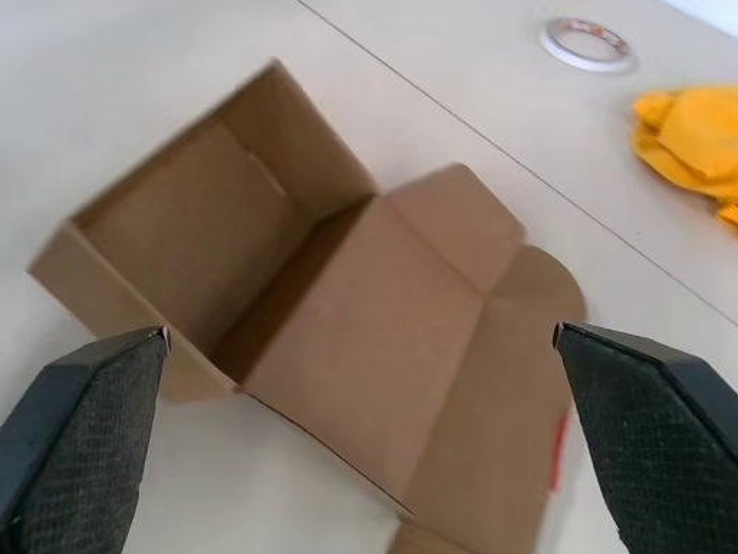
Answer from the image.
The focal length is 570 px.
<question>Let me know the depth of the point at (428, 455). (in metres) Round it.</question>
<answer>Maybe 0.26 m.</answer>
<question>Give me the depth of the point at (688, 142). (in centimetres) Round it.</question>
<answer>The depth is 44 cm.</answer>
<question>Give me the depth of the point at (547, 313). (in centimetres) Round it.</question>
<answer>About 33 cm from the camera.</answer>
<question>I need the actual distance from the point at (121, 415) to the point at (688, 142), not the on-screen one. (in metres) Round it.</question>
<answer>Around 0.47 m, point to point.</answer>
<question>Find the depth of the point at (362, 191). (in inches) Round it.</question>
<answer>The point at (362, 191) sits about 13 in away.</answer>
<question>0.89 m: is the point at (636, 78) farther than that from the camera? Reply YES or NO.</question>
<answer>NO</answer>
